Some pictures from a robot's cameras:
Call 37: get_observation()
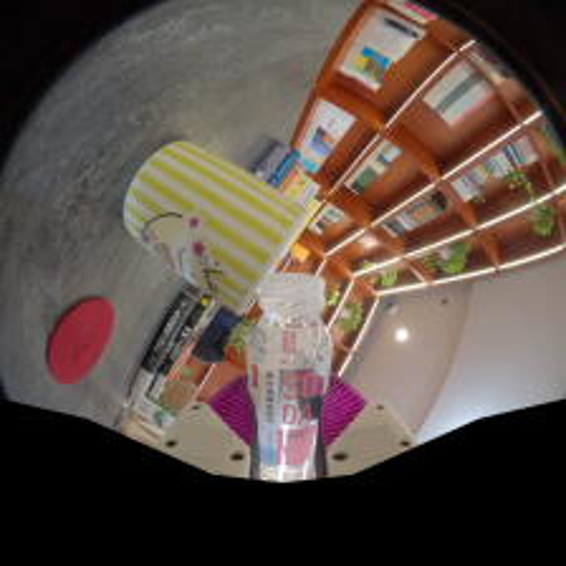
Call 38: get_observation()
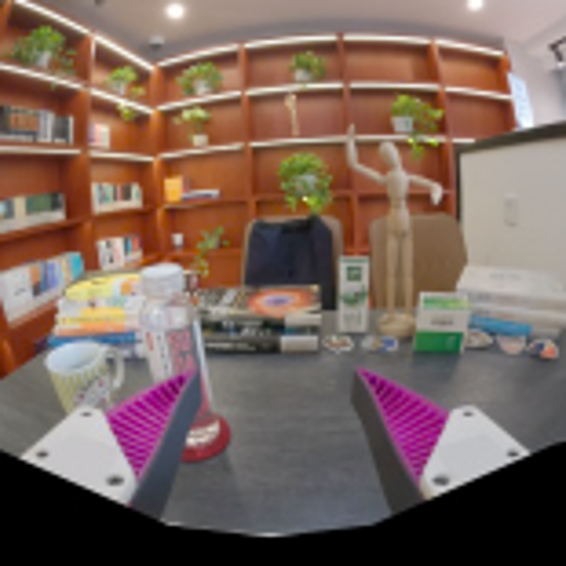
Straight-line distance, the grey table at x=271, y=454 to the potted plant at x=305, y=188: 209 cm.
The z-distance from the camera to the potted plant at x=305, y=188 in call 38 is 219 cm.
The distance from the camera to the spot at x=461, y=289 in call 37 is 159 cm.
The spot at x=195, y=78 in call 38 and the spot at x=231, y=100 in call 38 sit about 35 cm from each other.
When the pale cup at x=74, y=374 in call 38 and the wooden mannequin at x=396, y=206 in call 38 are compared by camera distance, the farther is the wooden mannequin.
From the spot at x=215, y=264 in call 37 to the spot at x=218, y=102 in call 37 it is 10 cm.
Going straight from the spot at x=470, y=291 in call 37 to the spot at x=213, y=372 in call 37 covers 274 cm.
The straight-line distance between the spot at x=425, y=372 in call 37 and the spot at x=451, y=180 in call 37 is 154 cm.
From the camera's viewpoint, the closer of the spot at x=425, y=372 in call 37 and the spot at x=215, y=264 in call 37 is the spot at x=215, y=264 in call 37.
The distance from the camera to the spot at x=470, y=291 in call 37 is 146 cm.
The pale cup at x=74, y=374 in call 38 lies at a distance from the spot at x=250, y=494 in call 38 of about 21 cm.
